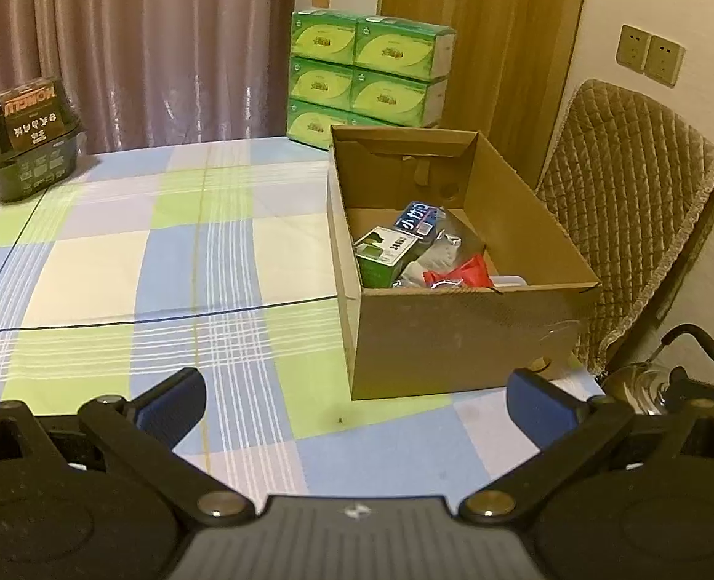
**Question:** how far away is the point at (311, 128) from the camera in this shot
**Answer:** It's 80.7 centimetres away.

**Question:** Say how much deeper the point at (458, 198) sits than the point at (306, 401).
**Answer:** My estimate is 27.0 centimetres.

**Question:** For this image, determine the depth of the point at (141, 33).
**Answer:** I'd say 126.8 centimetres.

